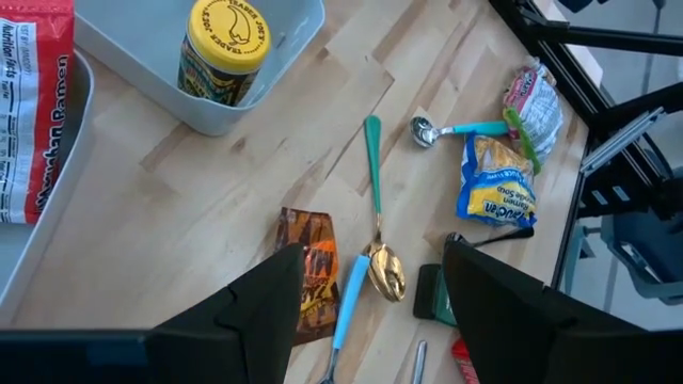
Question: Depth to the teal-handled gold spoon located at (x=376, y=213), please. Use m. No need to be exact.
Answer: 0.37 m

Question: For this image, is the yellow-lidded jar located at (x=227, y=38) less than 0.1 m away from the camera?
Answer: no

